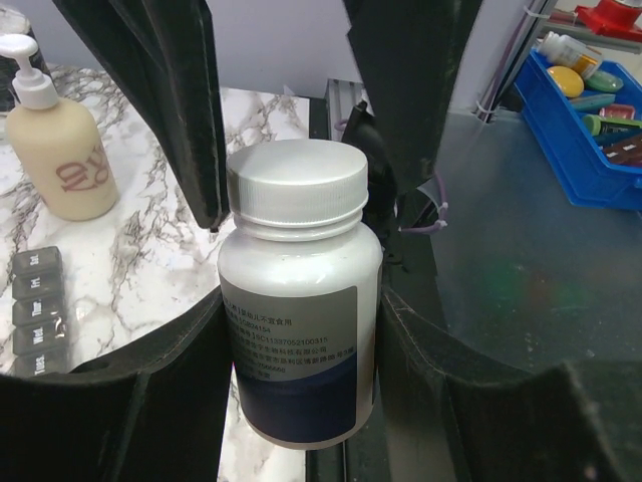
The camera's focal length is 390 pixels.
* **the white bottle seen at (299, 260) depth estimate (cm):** 10.0
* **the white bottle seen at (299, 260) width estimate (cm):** 4.4
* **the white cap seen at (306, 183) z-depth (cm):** 9.3
